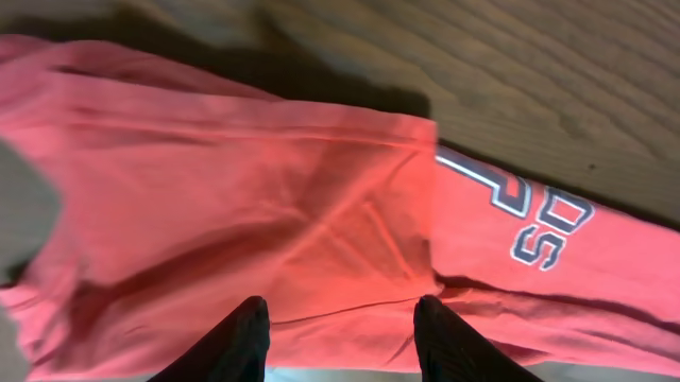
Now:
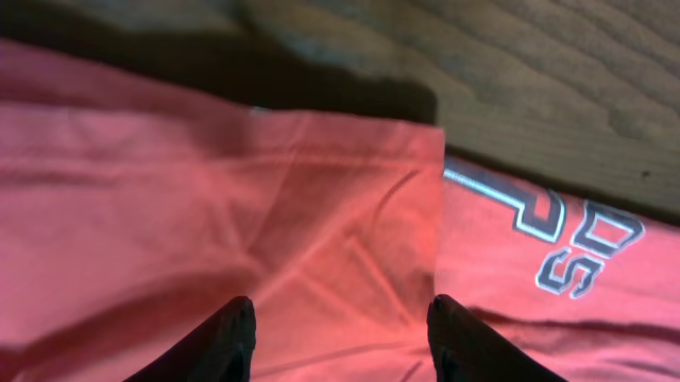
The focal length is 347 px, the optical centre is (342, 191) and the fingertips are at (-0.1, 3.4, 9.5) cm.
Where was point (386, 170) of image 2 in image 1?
[395, 149]
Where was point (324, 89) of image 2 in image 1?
[348, 93]
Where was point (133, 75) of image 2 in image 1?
[217, 78]
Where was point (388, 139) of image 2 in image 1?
[397, 126]
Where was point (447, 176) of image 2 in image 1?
[439, 159]
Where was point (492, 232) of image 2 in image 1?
[474, 207]
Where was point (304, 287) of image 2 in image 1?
[331, 241]
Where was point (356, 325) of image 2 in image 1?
[370, 278]
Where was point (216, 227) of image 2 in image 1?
[273, 185]
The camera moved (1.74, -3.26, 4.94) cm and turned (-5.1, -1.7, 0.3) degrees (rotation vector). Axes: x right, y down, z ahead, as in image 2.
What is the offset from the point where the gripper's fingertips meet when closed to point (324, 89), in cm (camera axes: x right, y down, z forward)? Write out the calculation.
In image 1: (348, 93)
Lens distortion: small
Corrected for the turn = (348, 93) rotated by (5.1, 1.7, -0.3) degrees = (358, 59)
Shift in x = 358 − 324 = 34 px
Pixels from centre = 358 − 342 = 16 px
Depth = (focal length × move right − pixels from centre × move ahead) / shift = (347 × 1.74 − 16 × 4.94) / 34 = (603.78 − 79.04) / 34 = 524.74 / 34 = 15.4 cm
Right of the camera = (x − centre x) × depth / focal length = (324 − 342) × 15.4 / 347 = -0.8 cm
Down from the camera = (y − centre y) × depth / focal length = (89 − 191) × 15.4 / 347 = -4.5 cm
From the fingertips = (right, down, depth) − fingertips = (-0.8, -4.5, 15.4) − (-0.1, 3.4, 9.5) = (-0.7, -7.9, 5.9) cm
Between the fingers? no
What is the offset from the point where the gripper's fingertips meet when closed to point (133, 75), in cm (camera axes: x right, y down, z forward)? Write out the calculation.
In image 1: (217, 78)
Lens distortion: small
Corrected for the turn = (217, 78) rotated by (5.1, 1.7, -0.3) degrees = (224, 45)
Shift in x = 224 − 133 = 91 px
Pixels from centre = 224 − 342 = -118 px
Depth = (focal length × move right − pixels from centre × move ahead) / shift = (347 × 1.74 − (-118) × 4.94) / 91 = (603.78 − (-582.92)) / 91 = 1186.7 / 91 = 13.0 cm
Right of the camera = (x − centre x) × depth / focal length = (133 − 342) × 13.0 / 347 = -7.8 cm
Down from the camera = (y − centre y) × depth / focal length = (75 − 191) × 13.0 / 347 = -4.3 cm
From the fingertips = (right, down, depth) − fingertips = (-7.8, -4.3, 13.0) − (-0.1, 3.4, 9.5) = (-7.7, -7.7, 3.5) cm
Between the fingers? no
